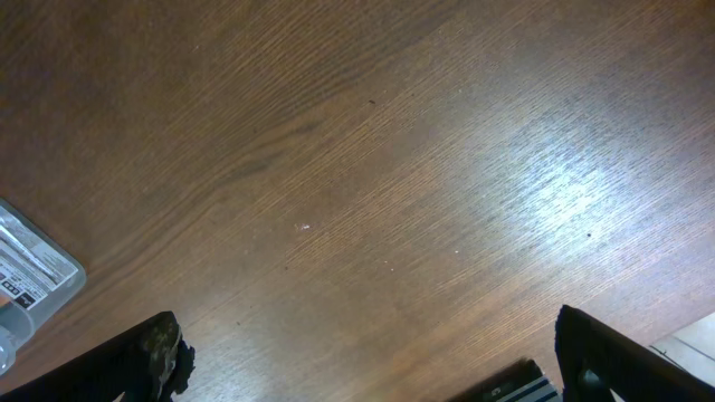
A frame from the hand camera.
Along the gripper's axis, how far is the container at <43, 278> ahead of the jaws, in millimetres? 154 mm forward.
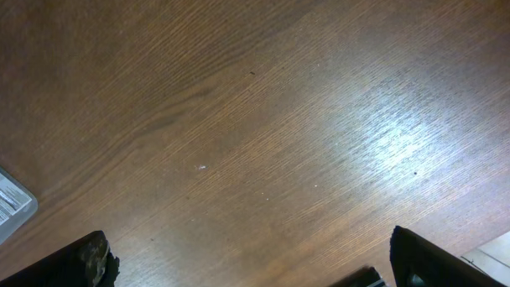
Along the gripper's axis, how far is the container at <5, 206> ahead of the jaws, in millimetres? 154 mm forward.
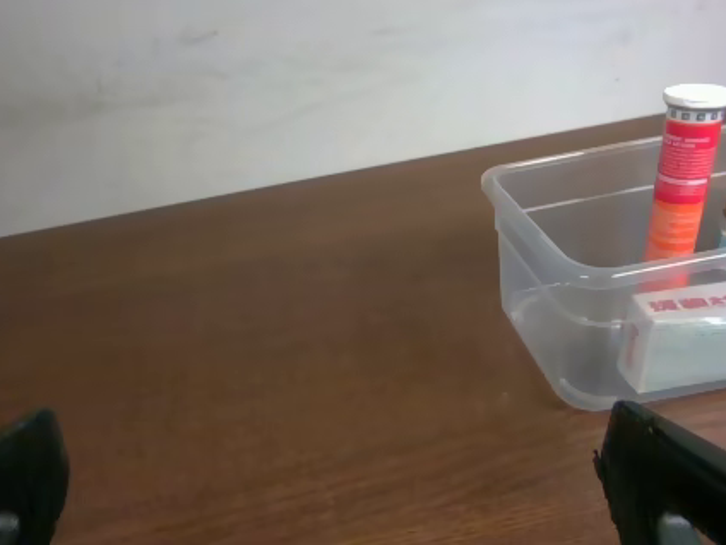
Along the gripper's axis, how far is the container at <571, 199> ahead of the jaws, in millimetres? 269 mm forward.
